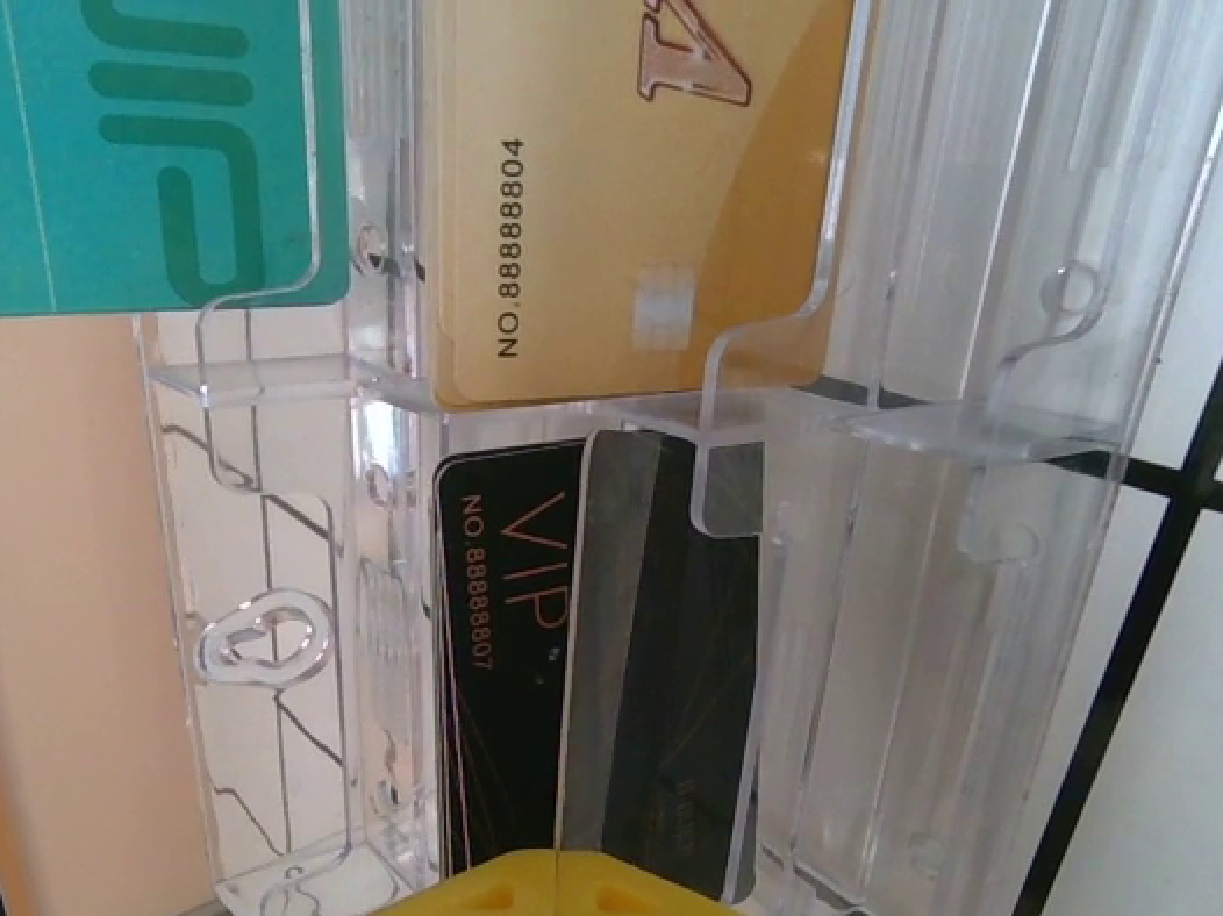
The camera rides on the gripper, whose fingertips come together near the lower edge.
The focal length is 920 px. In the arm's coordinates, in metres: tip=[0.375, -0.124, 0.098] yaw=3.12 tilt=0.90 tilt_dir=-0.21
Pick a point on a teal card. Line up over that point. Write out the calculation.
Teal card: at (119, 152)
Where the gripper would land: (984, 669)
Gap right in the image ≈ -0.079 m
Gap up in the image ≈ 0.076 m
Image right, in the arm's axes = (cos(yaw), sin(yaw)) = (cos(3.12), sin(3.12)) = (-1.000, 0.022)
Image up, in the arm's axes = (-sin(yaw), cos(yaw)) = (-0.022, -1.000)
Move = gap right · image right + gap up · image up = -0.079 · (-1.000, 0.022) + 0.076 · (-0.022, -1.000) = (0.077, -0.078) m
Goal = tip + move = (0.375, -0.124) + (0.077, -0.078) = (0.452, -0.202) m
Distance to move = √(0.077² + (-0.078)²) = 0.110 m
Lined up before the move (within 0.02 m)? 0.110 ≥ 0.02, so no
